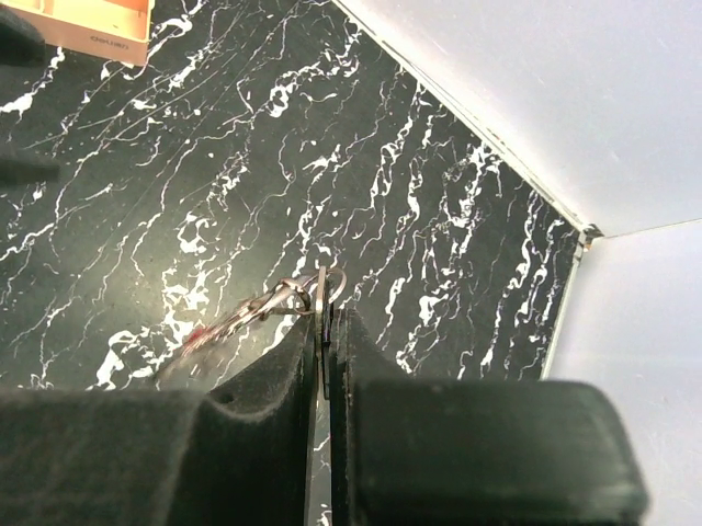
Depth of point (663,110) from the viewer, in inches? Roughly is fine. Leave out the unit.
22

Depth of point (489,35) from the viewer, in inches? Roughly is fine. Leave out the unit.
22

Depth of point (389,102) from the viewer, in inches? Roughly is fine. Leave out the unit.
23

Depth of point (649,473) from the viewer, in inches? Roughly is fine. Leave out the unit.
20

Depth of point (335,38) from the viewer, in inches? Roughly is fine. Leave out the unit.
22

Depth of point (129,248) from the viewer, in inches? Roughly is fine. Leave out the unit.
16

Depth estimate for point (648,347), please. (Unit: inches) Roughly is fine. Leave out the unit.
24

I want to know how far point (335,38) is from point (129,248). (Unit: inches) Roughly is fine. Leave out the unit.
15

